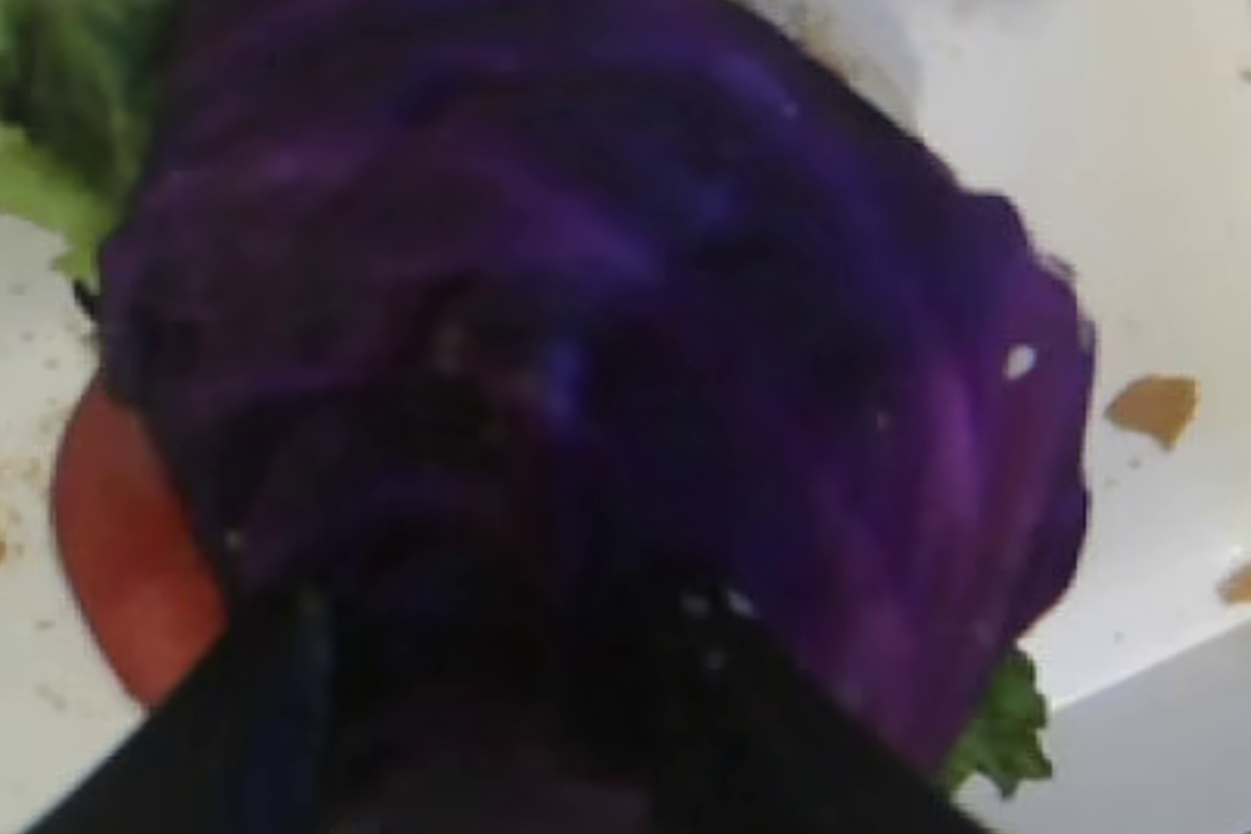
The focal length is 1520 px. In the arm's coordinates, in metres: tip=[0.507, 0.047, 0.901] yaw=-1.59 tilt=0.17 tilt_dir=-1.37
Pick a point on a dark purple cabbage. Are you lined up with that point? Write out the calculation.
Dark purple cabbage: at (530, 303)
Where the gripper would land: (495, 701)
Gap right in the image ≈ 0.002 m
Gap up in the image ≈ 0.033 m
Image right, in the arm's axes = (cos(yaw), sin(yaw)) = (cos(-1.59), sin(-1.59)) = (-0.019, -1.000)
Image up, in the arm's axes = (-sin(yaw), cos(yaw)) = (1.000, -0.019)
Move = gap right × image right + gap up × image up = 0.002 × (-0.019, -1.000) + 0.033 × (1.000, -0.019) = (0.033, -0.003) m
Target = tip + move = (0.507, 0.047) + (0.033, -0.003) = (0.540, 0.044) m
Length of the move = √(0.033² + (-0.003)²) = 0.033 m
Lined up (within 0.02 m)? 0.033 ≥ 0.02, so no
